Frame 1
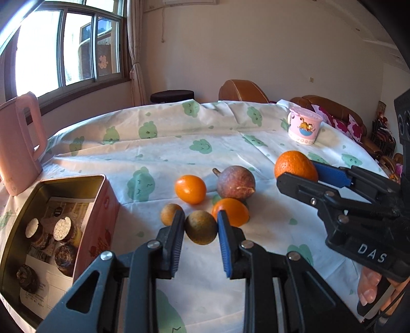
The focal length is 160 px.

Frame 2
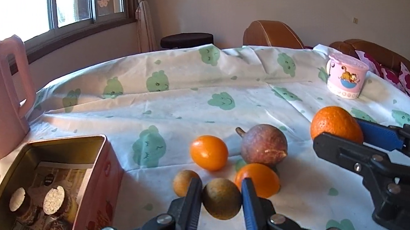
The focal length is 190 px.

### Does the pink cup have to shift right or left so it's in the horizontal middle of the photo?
left

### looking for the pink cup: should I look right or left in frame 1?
right

